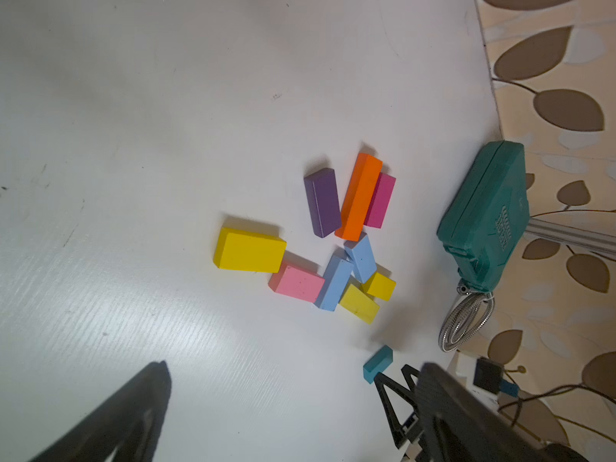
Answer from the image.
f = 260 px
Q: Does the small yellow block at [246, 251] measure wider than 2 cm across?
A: Yes
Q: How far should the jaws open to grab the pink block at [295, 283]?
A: 2.9 cm
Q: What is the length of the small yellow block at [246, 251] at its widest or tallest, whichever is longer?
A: 6.1 cm
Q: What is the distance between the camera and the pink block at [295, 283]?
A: 26.1 cm
